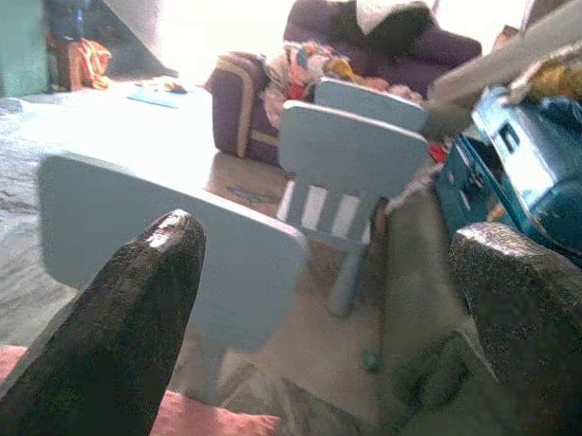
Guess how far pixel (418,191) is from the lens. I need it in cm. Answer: 114.4 centimetres
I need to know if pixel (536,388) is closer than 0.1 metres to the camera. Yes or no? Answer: yes
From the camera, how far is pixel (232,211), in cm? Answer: 46.3 centimetres
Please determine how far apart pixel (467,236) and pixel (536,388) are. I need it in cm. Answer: 3.5 centimetres
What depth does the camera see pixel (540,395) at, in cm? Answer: 7.0 centimetres
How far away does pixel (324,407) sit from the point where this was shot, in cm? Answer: 96.4 centimetres
